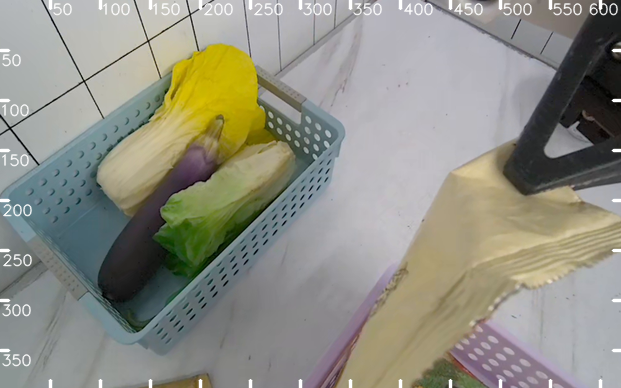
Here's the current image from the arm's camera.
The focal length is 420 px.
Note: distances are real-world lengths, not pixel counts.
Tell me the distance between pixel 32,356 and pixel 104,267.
Approx. 10.6 cm

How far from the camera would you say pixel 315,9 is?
Approx. 62.8 cm

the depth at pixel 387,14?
Approx. 68.8 cm

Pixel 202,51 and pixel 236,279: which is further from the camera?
Pixel 202,51

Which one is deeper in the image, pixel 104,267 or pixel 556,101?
Pixel 104,267

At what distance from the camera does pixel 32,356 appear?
Approx. 38.4 cm

